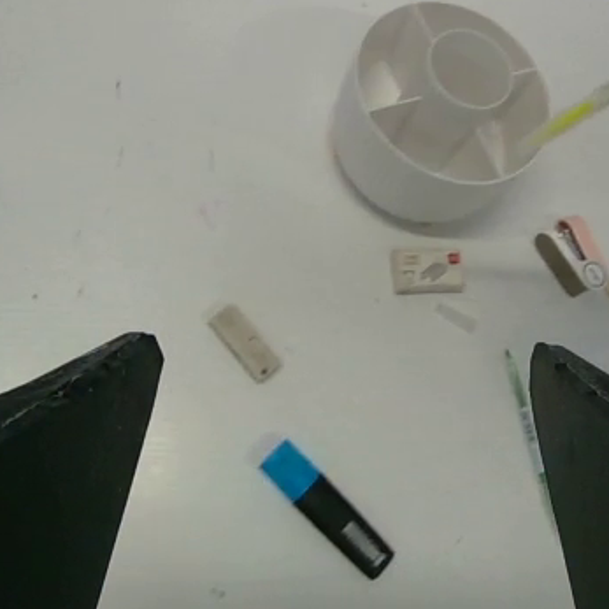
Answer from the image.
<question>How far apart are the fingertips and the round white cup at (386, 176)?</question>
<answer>34.1 cm</answer>
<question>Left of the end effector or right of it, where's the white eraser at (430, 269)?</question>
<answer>right</answer>
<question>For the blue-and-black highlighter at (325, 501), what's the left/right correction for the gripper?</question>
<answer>2.3 cm to the left</answer>
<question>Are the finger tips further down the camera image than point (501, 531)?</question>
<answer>no</answer>
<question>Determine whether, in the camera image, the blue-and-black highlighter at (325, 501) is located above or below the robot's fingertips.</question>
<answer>below</answer>
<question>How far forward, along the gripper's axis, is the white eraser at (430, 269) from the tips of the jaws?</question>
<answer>25.3 cm</answer>
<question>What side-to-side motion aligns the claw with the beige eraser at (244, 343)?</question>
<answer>7.9 cm to the left</answer>
